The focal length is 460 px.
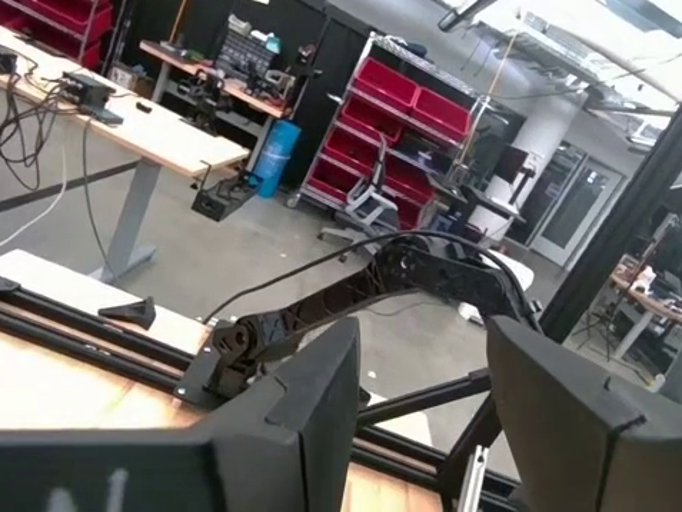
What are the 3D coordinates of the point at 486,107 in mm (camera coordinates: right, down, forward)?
(1555, -1576, 4801)

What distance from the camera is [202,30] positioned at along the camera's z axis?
4.68 meters

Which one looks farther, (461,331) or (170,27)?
(170,27)

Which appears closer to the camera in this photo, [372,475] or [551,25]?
[372,475]

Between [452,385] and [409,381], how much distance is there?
222.4 centimetres

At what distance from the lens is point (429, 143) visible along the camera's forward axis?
4.57 metres

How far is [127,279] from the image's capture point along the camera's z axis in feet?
7.97

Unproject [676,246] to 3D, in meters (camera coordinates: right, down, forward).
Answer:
(3.696, -0.104, 4.728)

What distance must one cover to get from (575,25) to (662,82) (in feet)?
3.34

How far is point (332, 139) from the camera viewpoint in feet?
15.34

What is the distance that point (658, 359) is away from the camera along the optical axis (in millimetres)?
4632

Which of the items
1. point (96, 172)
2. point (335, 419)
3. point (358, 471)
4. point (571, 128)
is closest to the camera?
point (335, 419)

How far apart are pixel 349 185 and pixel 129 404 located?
4.20 meters

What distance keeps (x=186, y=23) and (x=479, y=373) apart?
196.96 inches

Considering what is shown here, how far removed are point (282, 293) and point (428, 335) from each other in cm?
118.3

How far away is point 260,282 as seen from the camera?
119.47 inches

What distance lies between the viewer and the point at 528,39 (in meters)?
4.84

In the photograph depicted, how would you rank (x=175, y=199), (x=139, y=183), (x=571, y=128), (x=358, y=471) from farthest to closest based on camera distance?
(x=571, y=128)
(x=175, y=199)
(x=139, y=183)
(x=358, y=471)

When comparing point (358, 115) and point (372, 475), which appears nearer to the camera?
point (372, 475)

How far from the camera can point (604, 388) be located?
0.217ft

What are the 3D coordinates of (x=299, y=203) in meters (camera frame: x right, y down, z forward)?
(-0.422, -0.548, 4.946)

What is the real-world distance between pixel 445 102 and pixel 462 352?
2.54 m

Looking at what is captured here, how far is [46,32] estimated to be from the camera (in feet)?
14.04
